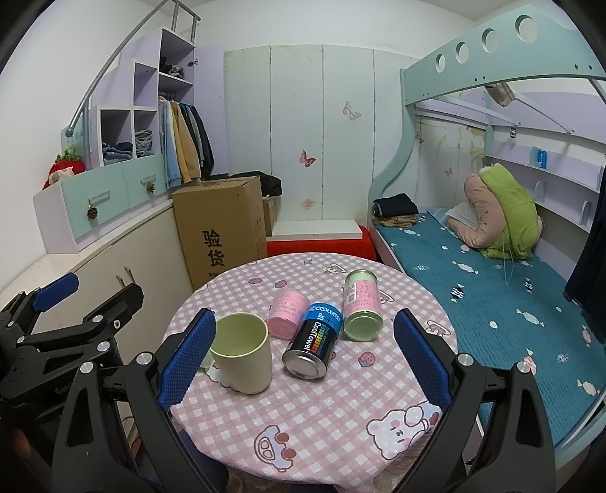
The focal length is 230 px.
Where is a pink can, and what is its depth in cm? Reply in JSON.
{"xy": [289, 307], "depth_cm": 38.5}
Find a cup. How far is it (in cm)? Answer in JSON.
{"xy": [241, 370], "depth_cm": 24.5}
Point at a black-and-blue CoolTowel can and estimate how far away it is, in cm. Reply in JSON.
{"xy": [308, 357], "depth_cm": 28.5}
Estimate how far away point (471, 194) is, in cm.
130.0
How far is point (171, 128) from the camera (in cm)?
110.7
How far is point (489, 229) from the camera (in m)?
1.101
